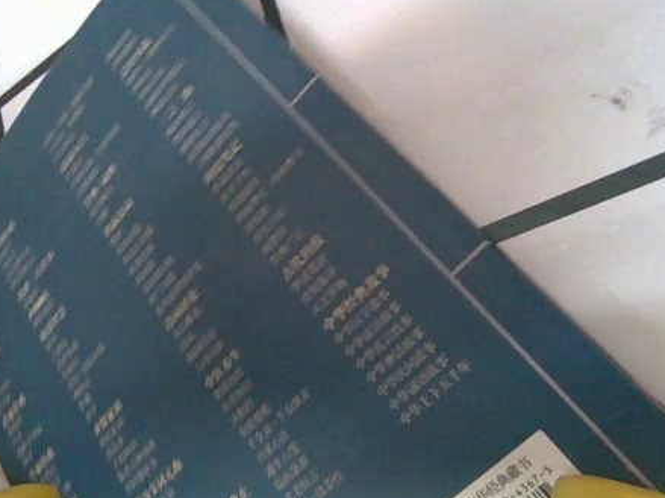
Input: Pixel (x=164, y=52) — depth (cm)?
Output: Looks like 14.4 cm.
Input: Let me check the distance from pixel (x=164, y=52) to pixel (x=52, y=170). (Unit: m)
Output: Close to 0.044 m.
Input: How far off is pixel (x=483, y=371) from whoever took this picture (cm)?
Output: 10.2 cm, roughly.
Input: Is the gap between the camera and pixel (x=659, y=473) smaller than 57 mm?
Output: no
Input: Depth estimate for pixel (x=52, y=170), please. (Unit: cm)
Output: Looks like 15.4 cm.
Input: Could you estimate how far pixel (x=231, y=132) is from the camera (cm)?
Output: The camera is 13.1 cm from pixel (x=231, y=132).
